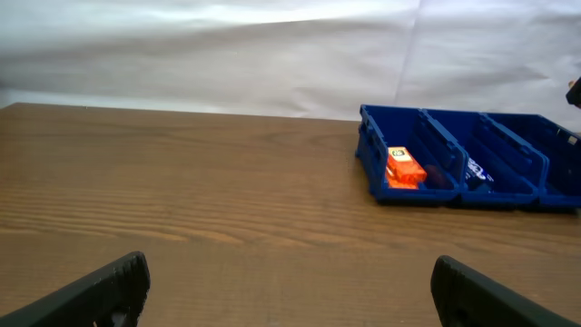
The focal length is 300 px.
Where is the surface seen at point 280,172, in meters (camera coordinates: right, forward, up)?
(-0.006, 0.444, -0.012)

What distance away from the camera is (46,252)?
0.975ft

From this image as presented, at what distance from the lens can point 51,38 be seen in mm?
550

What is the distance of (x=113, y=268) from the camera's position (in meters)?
0.083

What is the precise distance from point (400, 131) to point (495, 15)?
268 mm

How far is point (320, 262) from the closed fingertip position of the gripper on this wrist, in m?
0.223

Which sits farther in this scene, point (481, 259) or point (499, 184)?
point (499, 184)

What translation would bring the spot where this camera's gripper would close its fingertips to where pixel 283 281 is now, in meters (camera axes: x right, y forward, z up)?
(-0.001, 0.188, -0.077)

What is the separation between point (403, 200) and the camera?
379 mm

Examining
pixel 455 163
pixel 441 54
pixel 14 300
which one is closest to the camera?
pixel 14 300

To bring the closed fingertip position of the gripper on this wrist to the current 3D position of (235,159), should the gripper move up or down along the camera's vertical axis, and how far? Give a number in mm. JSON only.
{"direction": "up", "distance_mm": 44}

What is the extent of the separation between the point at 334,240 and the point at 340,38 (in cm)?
37.2

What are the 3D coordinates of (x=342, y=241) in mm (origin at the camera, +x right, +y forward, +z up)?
(66, 332, -87)

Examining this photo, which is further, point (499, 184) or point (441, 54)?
point (441, 54)

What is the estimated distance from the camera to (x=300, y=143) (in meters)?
0.525

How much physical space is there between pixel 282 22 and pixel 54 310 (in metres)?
0.538

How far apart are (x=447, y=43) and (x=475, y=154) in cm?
21.4

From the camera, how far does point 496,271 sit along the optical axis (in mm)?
306

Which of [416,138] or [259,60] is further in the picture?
[259,60]

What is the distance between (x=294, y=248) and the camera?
0.320 metres

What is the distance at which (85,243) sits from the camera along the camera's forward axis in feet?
1.013

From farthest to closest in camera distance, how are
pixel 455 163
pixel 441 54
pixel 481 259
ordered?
1. pixel 441 54
2. pixel 455 163
3. pixel 481 259

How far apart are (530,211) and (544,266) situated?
106 millimetres

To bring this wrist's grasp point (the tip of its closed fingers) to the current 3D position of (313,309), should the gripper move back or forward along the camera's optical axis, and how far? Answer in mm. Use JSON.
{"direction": "forward", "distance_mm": 165}

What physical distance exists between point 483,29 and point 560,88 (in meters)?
0.216

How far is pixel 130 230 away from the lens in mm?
328

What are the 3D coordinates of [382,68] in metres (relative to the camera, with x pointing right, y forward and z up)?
(0.187, 0.556, 0.181)
